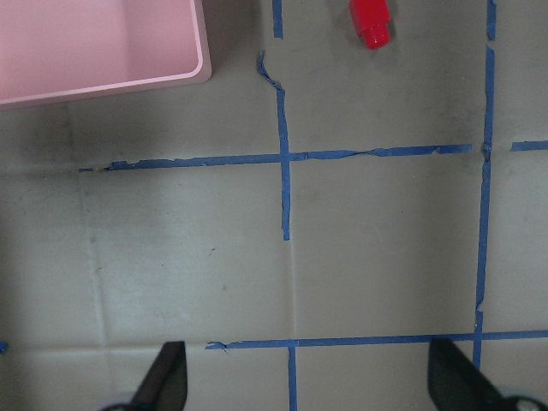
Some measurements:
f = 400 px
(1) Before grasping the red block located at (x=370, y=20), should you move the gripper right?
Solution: yes
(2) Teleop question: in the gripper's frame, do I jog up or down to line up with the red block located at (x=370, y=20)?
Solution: up
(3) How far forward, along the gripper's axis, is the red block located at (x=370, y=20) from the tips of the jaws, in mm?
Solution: 274 millimeters
